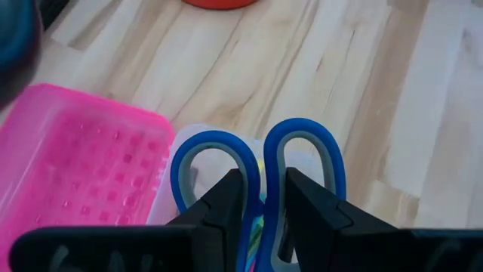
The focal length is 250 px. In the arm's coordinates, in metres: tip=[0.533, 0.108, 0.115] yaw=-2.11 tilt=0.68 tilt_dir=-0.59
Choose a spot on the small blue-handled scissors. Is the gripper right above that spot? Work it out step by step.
Small blue-handled scissors: pixel (251, 172)
Where the gripper would land: (265, 180)
Error right in the picture: about -0.006 m
Error up in the picture: about 0.002 m
Picture right, in the arm's axes = (cos(yaw), sin(yaw)) = (cos(-2.11), sin(-2.11)) = (-0.513, -0.858)
Picture up, in the arm's axes = (-sin(yaw), cos(yaw)) = (0.858, -0.513)
Move = error right * picture right + error up * picture up = -0.006 * (-0.513, -0.858) + 0.002 * (0.858, -0.513) = (0.005, 0.004) m
New position = tip + move = (0.533, 0.108) + (0.005, 0.004) = (0.538, 0.112) m
Distance to move = sqrt(0.005^2 + 0.004^2) = 0.006 m
Lined up (within 0.02 m)? 0.006 < 0.02, so yes
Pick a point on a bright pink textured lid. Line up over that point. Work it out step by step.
Bright pink textured lid: pixel (71, 174)
Where the gripper would land: (265, 180)
Error right in the picture: about -0.157 m
Error up in the picture: about 0.020 m
Picture right, in the arm's axes = (cos(yaw), sin(yaw)) = (cos(-2.11), sin(-2.11)) = (-0.513, -0.858)
Picture up, in the arm's axes = (-sin(yaw), cos(yaw)) = (0.858, -0.513)
Move = error right * picture right + error up * picture up = -0.157 * (-0.513, -0.858) + 0.020 * (0.858, -0.513) = (0.098, 0.124) m
New position = tip + move = (0.533, 0.108) + (0.098, 0.124) = (0.631, 0.232) m
Distance to move = sqrt(0.098^2 + 0.124^2) = 0.158 m
Lined up already (within 0.02 m)? 0.158 >= 0.02, so no
